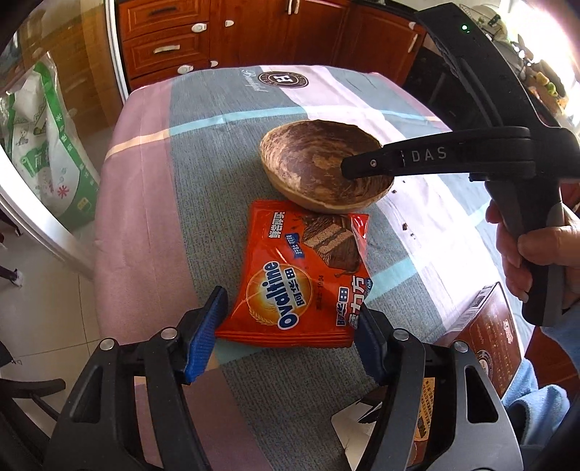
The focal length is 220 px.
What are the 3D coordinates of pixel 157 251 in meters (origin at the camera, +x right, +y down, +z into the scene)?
(-0.085, 0.011, 0.133)

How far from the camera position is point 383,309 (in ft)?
0.444

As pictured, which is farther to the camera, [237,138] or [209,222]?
[237,138]

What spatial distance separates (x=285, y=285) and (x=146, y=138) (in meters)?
0.212

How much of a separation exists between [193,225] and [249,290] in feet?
0.242

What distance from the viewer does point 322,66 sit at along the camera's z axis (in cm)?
35.3

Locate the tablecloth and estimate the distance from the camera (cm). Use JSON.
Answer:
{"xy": [203, 152], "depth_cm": 18.5}

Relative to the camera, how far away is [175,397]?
44mm

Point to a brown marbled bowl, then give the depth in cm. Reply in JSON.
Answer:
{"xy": [315, 170], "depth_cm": 17.8}

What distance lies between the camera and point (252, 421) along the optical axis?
91 millimetres

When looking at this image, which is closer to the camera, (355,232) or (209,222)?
(355,232)

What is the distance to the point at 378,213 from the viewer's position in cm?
17.6

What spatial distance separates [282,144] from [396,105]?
0.307 m

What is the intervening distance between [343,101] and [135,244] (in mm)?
319

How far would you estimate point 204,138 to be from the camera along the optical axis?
0.642 ft

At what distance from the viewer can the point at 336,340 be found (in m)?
0.092

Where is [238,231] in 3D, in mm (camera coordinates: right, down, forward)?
(-31, -2, 150)

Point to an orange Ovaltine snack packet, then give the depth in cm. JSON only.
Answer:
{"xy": [300, 279], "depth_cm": 10.3}

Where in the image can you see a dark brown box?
(486, 337)

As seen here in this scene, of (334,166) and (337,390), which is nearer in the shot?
(337,390)

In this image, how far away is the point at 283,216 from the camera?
0.131 m
